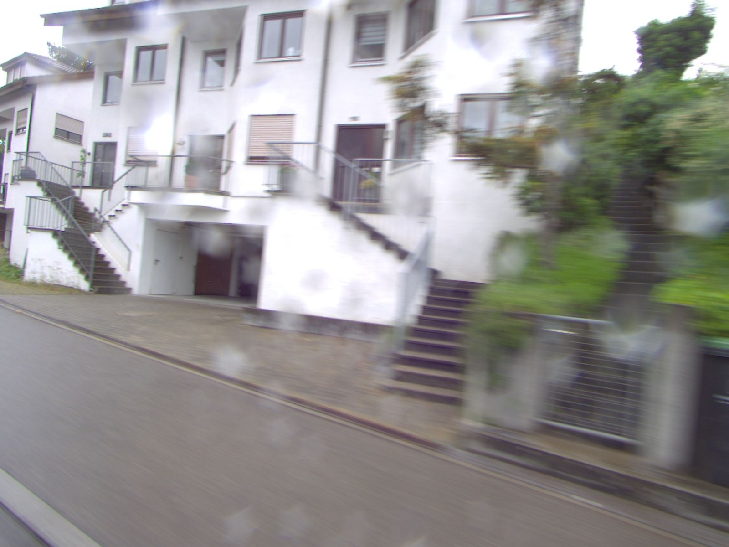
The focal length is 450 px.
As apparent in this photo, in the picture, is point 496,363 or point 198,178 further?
point 198,178

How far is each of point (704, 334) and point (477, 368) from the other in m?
1.95

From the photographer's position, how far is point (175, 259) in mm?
15078

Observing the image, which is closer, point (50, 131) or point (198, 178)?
point (198, 178)

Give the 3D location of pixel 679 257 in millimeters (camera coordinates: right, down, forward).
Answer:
(4393, -207, 6218)

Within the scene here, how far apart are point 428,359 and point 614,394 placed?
2620 millimetres

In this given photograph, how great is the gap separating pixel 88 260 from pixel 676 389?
14884 mm

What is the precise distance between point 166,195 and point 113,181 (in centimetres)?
459

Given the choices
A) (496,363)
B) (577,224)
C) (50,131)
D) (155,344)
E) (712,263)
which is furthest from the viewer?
(50,131)

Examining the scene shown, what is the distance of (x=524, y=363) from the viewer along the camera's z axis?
394 centimetres

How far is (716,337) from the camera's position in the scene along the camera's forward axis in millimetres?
3896

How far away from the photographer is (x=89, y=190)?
16.6 m

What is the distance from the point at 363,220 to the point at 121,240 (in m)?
8.88

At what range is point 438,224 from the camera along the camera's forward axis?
31.1 ft

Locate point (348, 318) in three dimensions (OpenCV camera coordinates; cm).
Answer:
(-31, 85, 884)

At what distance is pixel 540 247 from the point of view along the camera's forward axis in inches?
268

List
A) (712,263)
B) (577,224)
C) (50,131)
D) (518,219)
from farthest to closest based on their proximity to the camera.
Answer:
(50,131)
(518,219)
(577,224)
(712,263)

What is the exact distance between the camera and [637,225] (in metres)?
8.29

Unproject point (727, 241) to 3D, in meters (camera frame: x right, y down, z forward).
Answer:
(4.70, -0.39, 5.77)

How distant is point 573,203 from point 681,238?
1.64 meters

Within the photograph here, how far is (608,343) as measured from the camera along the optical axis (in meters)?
4.81

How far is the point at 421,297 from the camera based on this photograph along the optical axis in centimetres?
839
